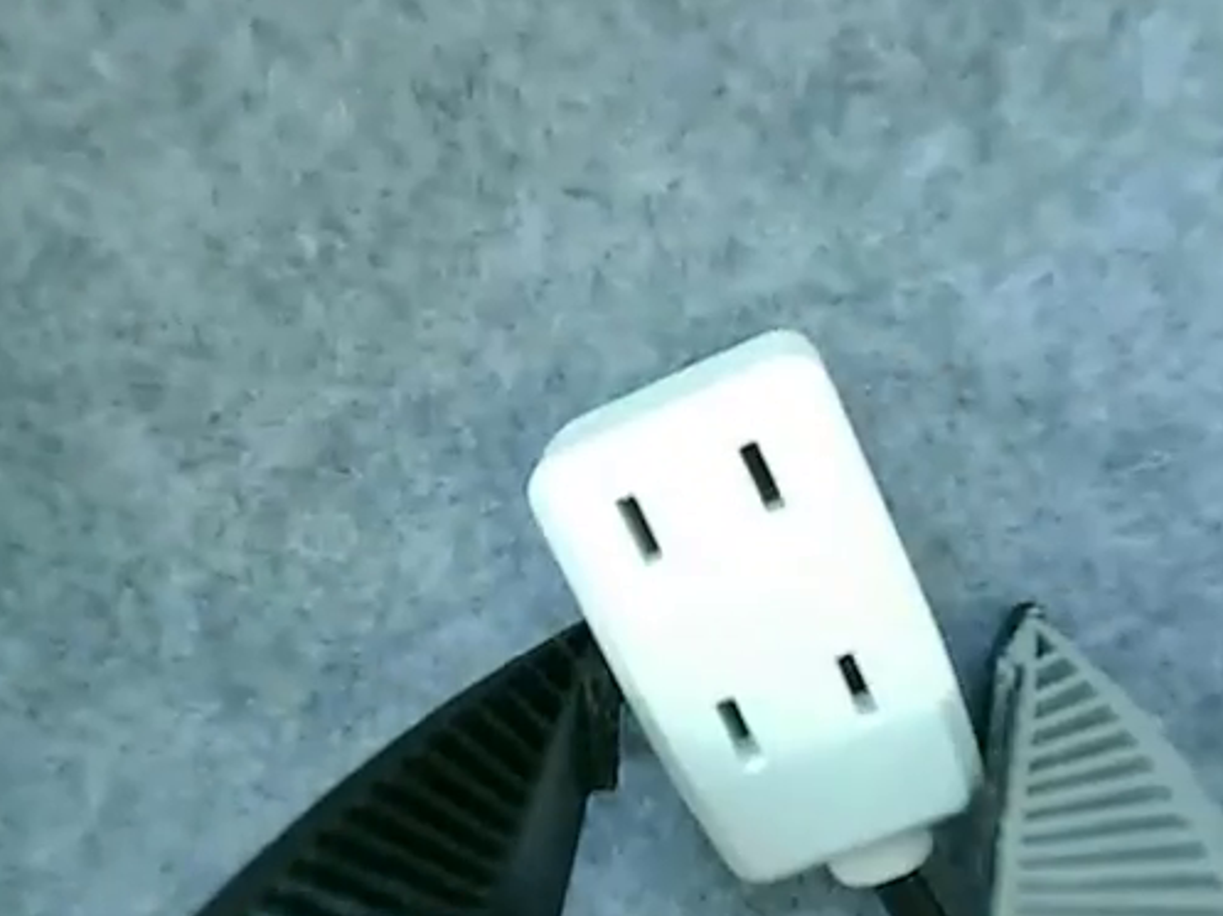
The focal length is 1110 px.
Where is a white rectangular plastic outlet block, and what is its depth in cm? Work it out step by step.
Pixel: (734, 594)
Opposite edges: (628, 698), (912, 568)
Size in the image = √((912 - 628)² + (698 - 568)²) = 312 px
Actual size ≈ 2.9 cm
Distance = focal length × actual size / size in the image = 1110 × 2.9 / 312 = 10.3 cm
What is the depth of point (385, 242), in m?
0.114
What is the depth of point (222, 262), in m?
0.117
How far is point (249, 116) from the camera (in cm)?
11.2
